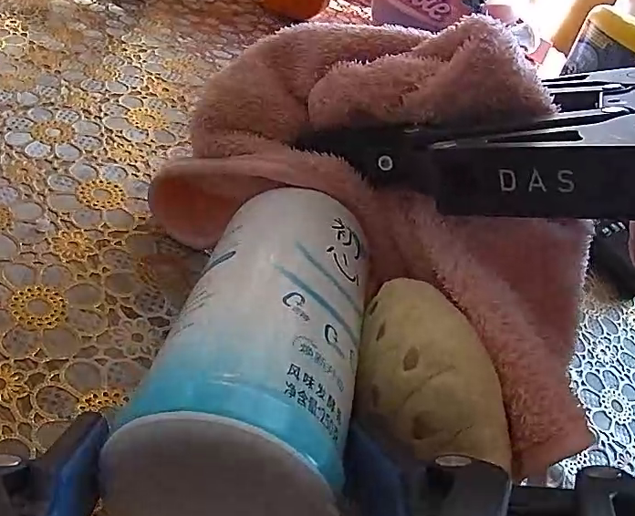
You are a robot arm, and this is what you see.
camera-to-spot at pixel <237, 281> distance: 153 mm
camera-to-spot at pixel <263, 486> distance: 114 mm
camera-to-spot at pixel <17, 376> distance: 184 mm
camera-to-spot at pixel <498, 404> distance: 169 mm
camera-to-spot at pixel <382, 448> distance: 117 mm
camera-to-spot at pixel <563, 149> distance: 158 mm
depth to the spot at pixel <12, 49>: 319 mm
